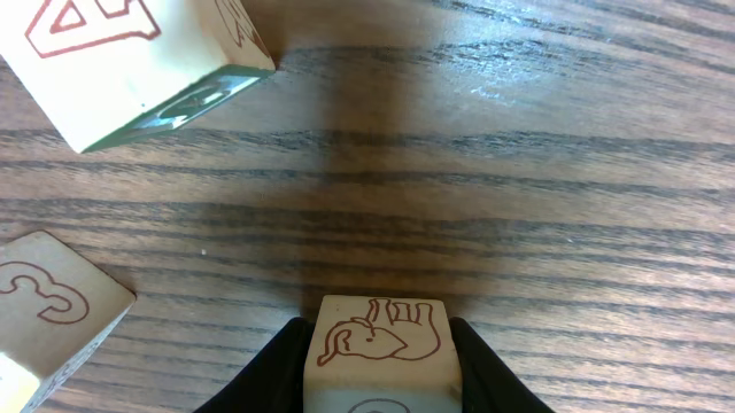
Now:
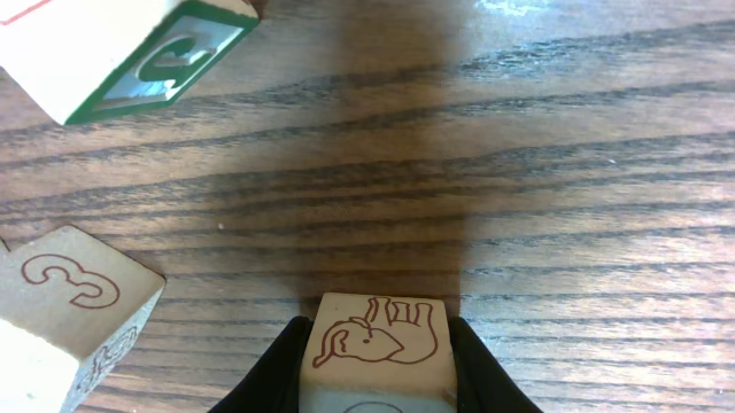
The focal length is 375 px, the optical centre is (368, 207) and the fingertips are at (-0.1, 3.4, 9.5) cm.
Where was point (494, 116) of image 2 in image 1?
[475, 188]
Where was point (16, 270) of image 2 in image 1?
out of view
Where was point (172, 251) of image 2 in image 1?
[149, 270]
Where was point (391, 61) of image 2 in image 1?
[391, 126]
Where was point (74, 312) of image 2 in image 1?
[40, 327]
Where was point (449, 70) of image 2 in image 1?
[442, 142]
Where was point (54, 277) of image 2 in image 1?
[23, 287]
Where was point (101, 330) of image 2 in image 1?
[67, 348]
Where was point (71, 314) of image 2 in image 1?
[38, 329]
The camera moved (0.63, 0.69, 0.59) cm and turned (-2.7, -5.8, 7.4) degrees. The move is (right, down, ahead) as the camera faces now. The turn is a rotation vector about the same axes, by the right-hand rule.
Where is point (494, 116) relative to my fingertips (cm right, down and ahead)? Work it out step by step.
Same point in image 1: (475, 188)
Lens distortion: small
Corrected for the turn = (475, 188) rotated by (2.7, 5.8, -7.4) degrees = (513, 153)
Parallax in y = 153 - 116 = 37 px
Pixels from centre = 153 - 207 = -54 px
Depth = (focal length × move down - pixels from centre × move ahead) / parallax = (375 × 0.69 - (-54) × 0.59) / 37 = (258.75 - (-31.86)) / 37 = 290.61 / 37 = 7.9 cm
Right of the camera = (x - centre x) × depth / focal length = (494 - 368) × 7.9 / 375 = 2.7 cm
Down from the camera = (y - centre y) × depth / focal length = (116 - 207) × 7.9 / 375 = -1.9 cm
Offset = (right, down, depth) - fingertips = (2.7, -1.9, 7.9) - (-0.1, 3.4, 9.5) = (2.8, -5.3, -1.6) cm
Between the fingers? no
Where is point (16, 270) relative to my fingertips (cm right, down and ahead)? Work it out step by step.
Same point in image 1: out of view, so can't triangulate
Estimated depth ≈ 8.0 cm
Right of the camera ≈ -7.6 cm
Down from the camera ≈ 1.4 cm
Offset = (right, down, depth) - fingertips = (-7.6, 1.4, 8.0) - (-0.1, 3.4, 9.5) = (-7.5, -2.0, -1.5) cm
Between the fingers? no
